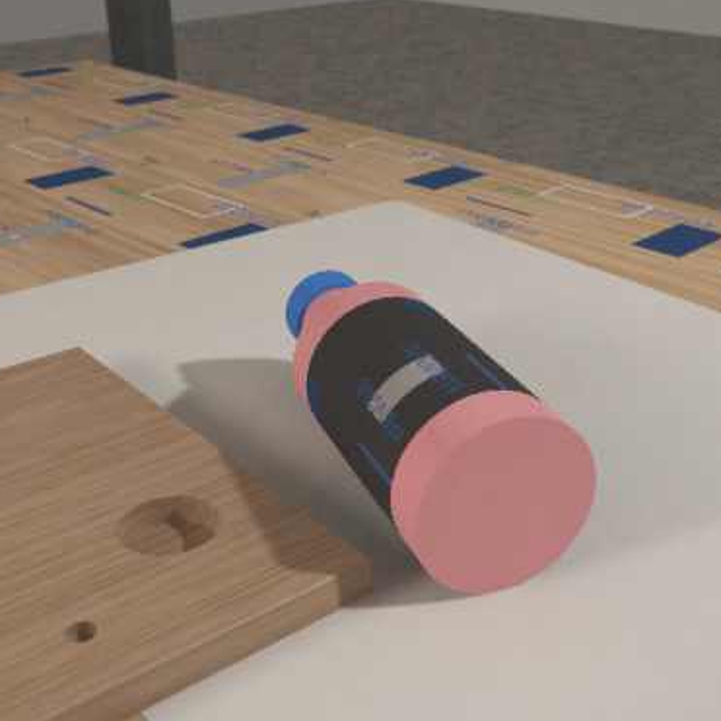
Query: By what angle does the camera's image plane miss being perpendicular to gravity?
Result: About 65°.
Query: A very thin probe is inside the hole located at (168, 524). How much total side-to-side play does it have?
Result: About 3 centimeters.
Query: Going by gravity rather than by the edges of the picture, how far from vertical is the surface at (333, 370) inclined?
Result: About 29°.
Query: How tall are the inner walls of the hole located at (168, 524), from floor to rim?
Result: About 1 centimeter.
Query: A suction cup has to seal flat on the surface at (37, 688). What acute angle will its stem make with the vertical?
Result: About 0°.
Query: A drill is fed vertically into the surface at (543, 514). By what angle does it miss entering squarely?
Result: About 90°.
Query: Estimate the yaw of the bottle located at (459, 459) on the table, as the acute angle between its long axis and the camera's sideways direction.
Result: About 69°.
